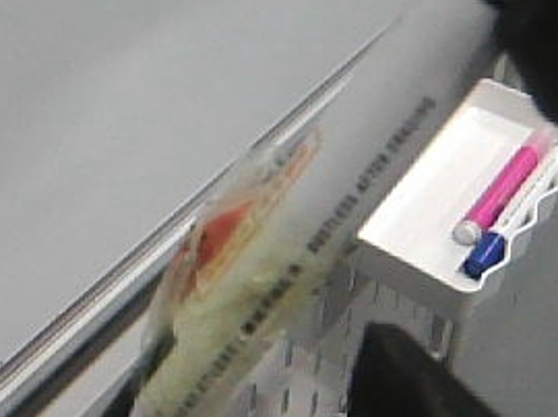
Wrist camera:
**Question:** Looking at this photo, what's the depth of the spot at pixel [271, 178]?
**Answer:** 15.8 centimeters

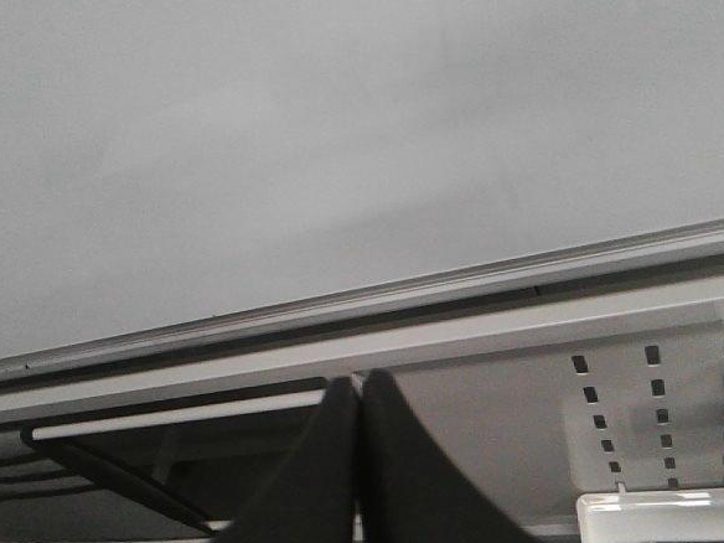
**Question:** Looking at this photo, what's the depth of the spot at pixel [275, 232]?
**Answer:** 28.8 centimeters

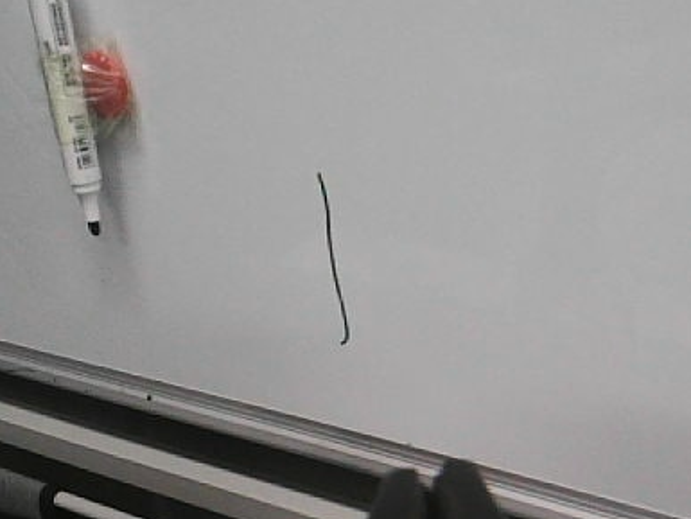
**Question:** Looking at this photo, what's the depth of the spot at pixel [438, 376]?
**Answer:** 37.4 centimeters

